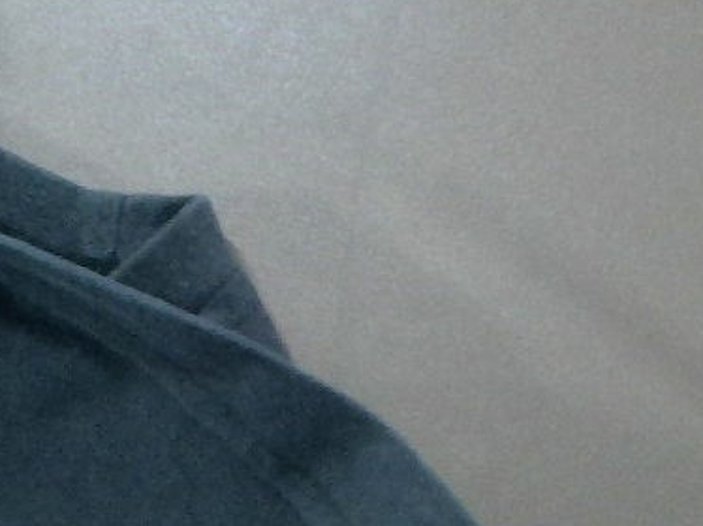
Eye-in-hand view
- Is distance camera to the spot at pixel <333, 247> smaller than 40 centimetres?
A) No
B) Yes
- B)
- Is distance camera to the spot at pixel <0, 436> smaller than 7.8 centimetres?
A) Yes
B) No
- B)
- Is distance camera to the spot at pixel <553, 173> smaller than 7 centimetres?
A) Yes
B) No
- B)
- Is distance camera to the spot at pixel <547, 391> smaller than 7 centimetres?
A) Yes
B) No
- B)
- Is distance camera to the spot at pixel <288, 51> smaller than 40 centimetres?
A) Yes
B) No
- A)
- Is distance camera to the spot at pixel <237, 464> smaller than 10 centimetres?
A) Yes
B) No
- B)
